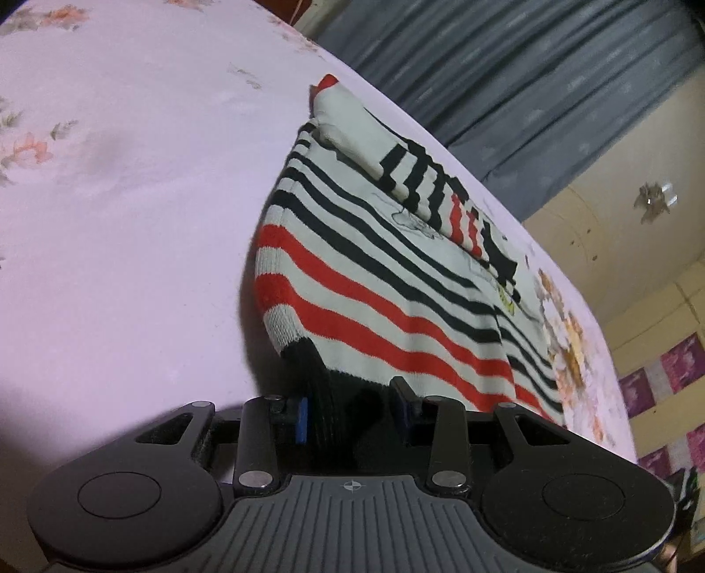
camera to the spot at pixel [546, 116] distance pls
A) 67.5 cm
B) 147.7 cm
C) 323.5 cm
B
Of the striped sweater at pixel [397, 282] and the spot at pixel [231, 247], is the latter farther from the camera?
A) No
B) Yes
A
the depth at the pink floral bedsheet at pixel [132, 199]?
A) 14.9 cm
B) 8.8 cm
A
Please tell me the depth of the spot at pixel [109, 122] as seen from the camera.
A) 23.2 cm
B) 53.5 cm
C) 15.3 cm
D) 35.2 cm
C
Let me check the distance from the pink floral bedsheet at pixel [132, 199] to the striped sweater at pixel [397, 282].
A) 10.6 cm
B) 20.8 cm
B
